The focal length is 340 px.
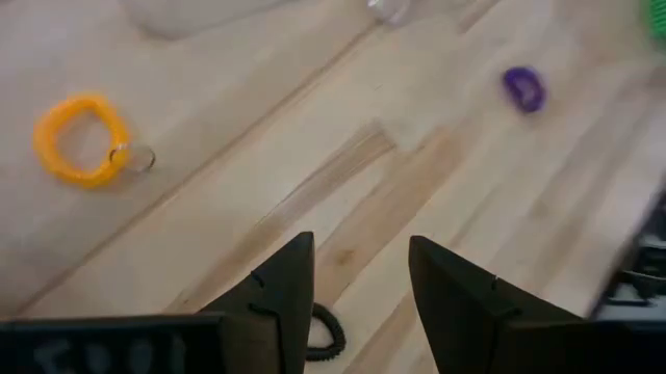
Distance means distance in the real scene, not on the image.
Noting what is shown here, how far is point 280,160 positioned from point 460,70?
192 millimetres

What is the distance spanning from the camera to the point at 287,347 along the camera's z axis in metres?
0.070

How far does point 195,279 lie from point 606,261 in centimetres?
43.4

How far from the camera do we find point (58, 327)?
0.116 ft

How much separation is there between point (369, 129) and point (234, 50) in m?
0.118

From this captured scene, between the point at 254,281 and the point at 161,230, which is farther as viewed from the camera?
the point at 161,230

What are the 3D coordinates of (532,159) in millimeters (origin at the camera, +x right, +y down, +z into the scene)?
(201, -31, 343)

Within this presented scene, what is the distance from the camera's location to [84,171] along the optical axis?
8.00 inches

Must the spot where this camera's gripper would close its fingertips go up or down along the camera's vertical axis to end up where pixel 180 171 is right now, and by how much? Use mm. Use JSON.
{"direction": "up", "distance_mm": 31}

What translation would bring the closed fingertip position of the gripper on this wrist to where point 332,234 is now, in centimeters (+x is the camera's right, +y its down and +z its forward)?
(-1.3, 1.5, 15.2)

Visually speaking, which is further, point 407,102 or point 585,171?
point 585,171

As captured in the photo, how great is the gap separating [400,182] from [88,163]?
0.725ft

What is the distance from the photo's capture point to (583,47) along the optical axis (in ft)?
1.240

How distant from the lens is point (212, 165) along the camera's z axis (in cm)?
23.1

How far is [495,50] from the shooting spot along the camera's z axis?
1.082 feet

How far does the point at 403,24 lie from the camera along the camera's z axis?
0.957ft

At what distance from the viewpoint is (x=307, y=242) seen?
0.099m

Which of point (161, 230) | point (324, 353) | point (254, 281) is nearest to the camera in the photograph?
point (254, 281)

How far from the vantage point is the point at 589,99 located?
0.380 meters

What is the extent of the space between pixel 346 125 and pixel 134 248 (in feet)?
0.563

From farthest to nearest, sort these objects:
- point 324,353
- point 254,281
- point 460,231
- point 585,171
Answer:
1. point 585,171
2. point 460,231
3. point 324,353
4. point 254,281

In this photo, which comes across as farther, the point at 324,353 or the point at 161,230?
the point at 324,353

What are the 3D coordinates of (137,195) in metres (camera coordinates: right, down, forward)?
(-0.126, 0.004, 0.213)

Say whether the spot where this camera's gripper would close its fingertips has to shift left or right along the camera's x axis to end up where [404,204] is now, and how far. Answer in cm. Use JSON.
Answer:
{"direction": "right", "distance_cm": 4.8}

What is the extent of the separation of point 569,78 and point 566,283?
224 mm

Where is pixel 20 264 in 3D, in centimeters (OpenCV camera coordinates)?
(-18.0, 4.3, 19.0)

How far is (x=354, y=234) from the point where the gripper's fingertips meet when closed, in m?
0.159
